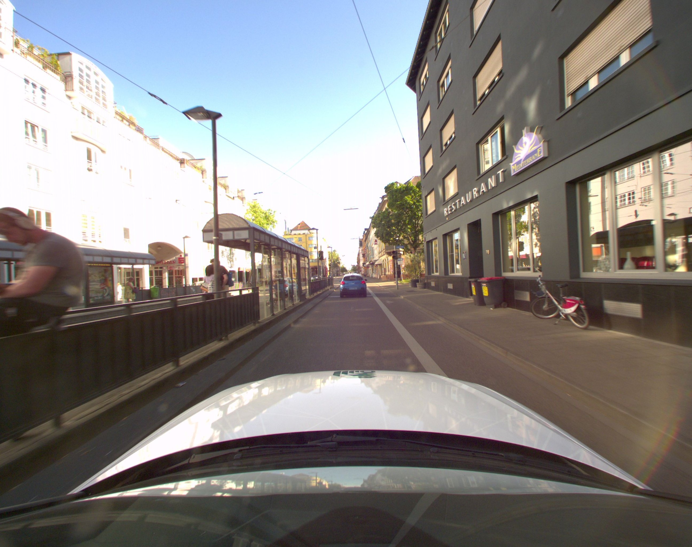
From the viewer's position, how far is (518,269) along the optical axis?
875 centimetres

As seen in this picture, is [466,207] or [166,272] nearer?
[466,207]

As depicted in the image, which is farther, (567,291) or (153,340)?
(567,291)

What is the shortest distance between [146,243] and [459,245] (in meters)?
28.5

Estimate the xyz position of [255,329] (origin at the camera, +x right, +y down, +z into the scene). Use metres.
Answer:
(-2.24, 1.34, 6.05)

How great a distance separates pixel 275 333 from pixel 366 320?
9.75 ft

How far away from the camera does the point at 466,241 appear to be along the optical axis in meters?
11.9

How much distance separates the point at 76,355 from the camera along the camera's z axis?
2.37m

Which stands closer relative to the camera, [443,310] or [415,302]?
[443,310]

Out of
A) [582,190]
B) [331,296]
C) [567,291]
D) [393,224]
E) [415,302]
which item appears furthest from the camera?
[393,224]

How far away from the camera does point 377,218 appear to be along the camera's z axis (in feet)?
103

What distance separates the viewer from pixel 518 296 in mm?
8296

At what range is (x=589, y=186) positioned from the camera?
6.50 meters

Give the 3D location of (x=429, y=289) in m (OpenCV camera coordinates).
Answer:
(5.19, 1.18, 17.12)

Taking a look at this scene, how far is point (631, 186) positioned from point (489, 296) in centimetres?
489

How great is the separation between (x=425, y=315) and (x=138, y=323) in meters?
7.71

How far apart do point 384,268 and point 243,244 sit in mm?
34609

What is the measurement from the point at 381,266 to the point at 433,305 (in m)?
38.2

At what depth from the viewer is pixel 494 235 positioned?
967 cm

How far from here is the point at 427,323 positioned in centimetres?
751

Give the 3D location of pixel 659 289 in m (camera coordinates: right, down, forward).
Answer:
(5.31, 0.30, 4.46)

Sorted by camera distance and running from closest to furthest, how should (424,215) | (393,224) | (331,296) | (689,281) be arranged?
(689,281) < (331,296) < (424,215) < (393,224)

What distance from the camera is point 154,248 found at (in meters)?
31.4
